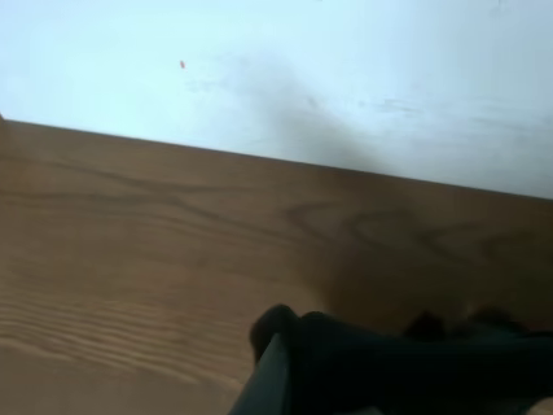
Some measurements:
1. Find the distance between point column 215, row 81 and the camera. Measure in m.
0.584
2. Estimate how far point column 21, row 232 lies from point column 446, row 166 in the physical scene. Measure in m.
0.636
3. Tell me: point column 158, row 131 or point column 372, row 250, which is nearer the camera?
point column 372, row 250
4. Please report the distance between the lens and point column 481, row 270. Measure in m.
0.580
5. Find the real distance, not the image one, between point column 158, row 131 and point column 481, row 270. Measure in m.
0.540
